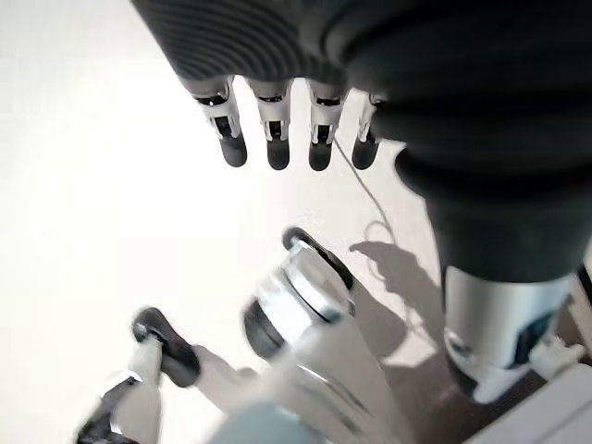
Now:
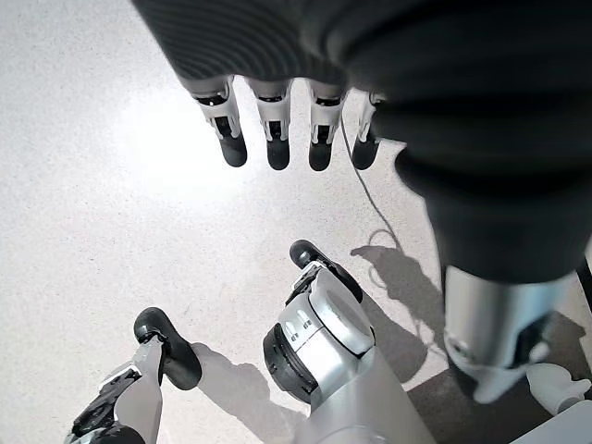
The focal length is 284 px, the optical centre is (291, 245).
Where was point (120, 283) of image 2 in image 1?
[117, 283]
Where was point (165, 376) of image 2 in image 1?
[164, 374]
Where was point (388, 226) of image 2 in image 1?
[386, 222]
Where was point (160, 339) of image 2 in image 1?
[159, 339]
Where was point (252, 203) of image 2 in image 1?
[247, 200]
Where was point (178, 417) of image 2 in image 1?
[179, 417]
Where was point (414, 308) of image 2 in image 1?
[409, 299]
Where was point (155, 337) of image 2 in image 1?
[154, 336]
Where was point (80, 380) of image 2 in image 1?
[78, 382]
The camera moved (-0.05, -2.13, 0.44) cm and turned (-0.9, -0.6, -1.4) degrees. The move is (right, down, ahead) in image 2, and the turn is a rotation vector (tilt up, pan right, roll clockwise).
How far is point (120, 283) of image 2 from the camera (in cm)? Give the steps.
Match in image 1: (117, 283)
Lens distortion: small
Corrected for the turn = (117, 283) rotated by (0.9, 0.6, 1.4) degrees = (121, 274)
Shift in y = 274 − 283 = -9 px, too small to triangulate
Estimated depth ≈ 65.7 cm
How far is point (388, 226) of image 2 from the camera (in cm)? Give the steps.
Match in image 1: (386, 222)
Lens distortion: small
Corrected for the turn = (386, 222) rotated by (0.9, 0.6, 1.4) degrees = (390, 220)
Shift in y = 220 − 226 = -6 px, too small to triangulate
Estimated depth ≈ 65.8 cm
